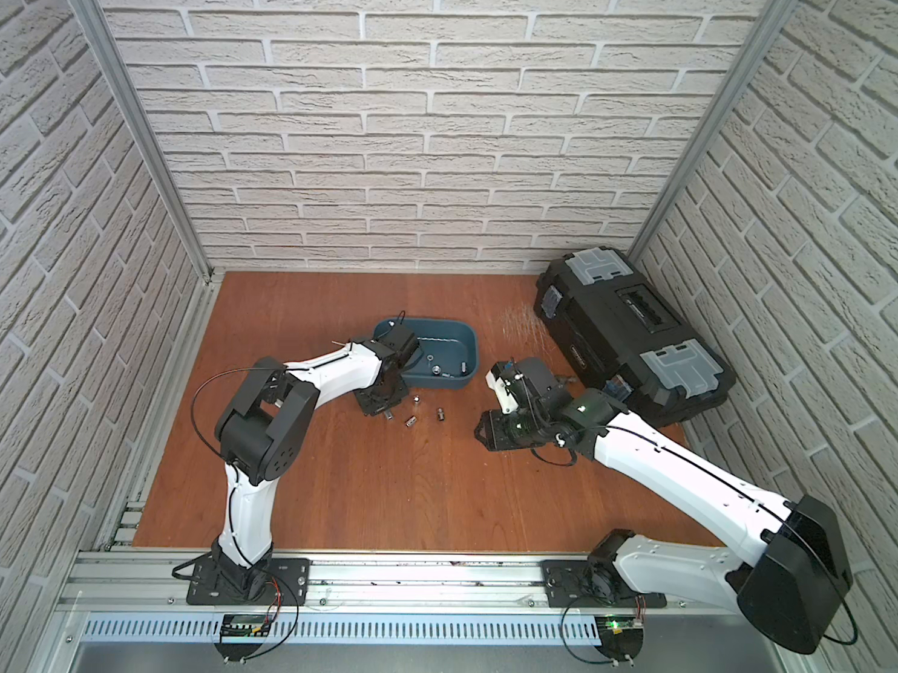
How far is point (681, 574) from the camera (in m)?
0.542
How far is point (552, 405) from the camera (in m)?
0.618
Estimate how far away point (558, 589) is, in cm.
74.5
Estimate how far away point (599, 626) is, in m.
0.724
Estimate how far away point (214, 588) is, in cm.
74.4
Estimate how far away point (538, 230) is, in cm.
116.7
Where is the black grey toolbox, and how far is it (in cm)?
(598, 305), 94.5 cm
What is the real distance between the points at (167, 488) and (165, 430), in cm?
13.8
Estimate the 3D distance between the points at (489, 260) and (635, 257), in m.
0.388
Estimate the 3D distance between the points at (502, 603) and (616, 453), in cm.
40.8
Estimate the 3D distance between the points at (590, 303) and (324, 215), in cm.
67.0
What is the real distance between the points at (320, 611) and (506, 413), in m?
0.455
